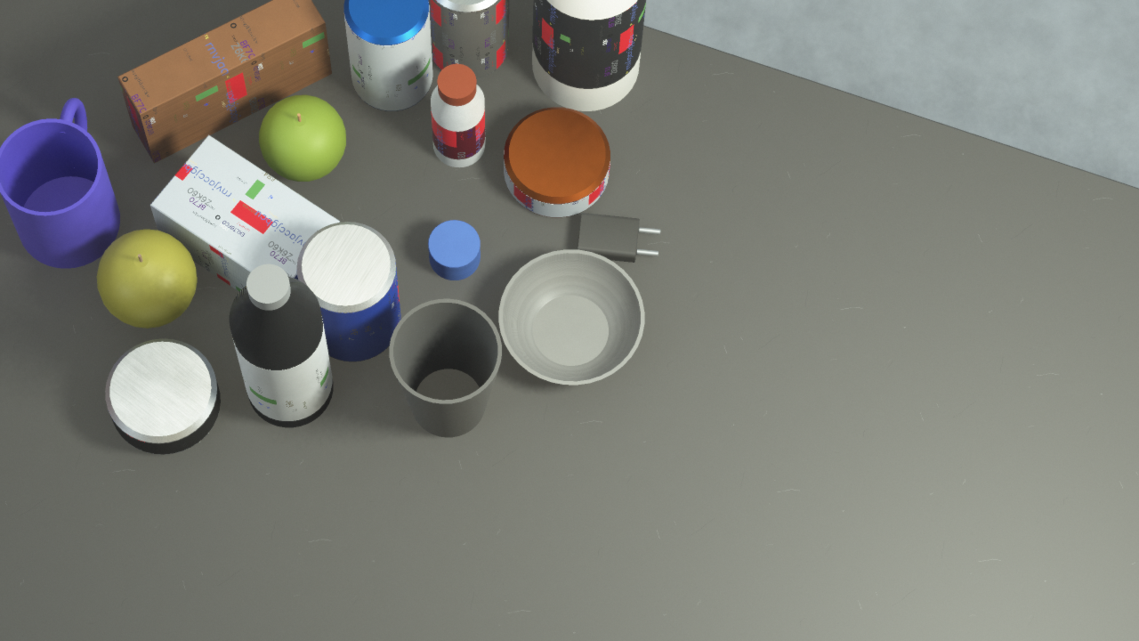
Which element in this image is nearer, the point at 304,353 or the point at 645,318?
the point at 304,353

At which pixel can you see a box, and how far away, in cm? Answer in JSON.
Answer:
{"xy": [226, 75], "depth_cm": 202.8}

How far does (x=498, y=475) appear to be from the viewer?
1999 millimetres

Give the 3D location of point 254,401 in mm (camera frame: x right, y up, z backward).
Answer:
(-241, -62, -1987)

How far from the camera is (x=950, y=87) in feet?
10.068

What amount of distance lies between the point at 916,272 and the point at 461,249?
363 mm

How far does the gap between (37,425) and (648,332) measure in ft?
1.571

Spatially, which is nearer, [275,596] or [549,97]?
[275,596]

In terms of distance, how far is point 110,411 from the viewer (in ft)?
6.484

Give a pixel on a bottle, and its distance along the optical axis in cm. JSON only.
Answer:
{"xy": [457, 117], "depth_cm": 201.7}

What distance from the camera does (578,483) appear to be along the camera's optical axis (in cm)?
199.8

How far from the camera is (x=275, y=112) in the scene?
6.712 ft

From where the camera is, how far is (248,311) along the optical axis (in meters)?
1.854

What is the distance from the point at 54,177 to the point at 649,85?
48.5 centimetres

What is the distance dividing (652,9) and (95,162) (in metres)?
1.195

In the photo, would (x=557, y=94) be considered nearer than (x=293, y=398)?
No

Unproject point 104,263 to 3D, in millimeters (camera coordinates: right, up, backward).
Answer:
(-356, 44, -1993)

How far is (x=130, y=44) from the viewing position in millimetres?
2129

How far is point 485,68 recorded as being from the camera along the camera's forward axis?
2.108 metres
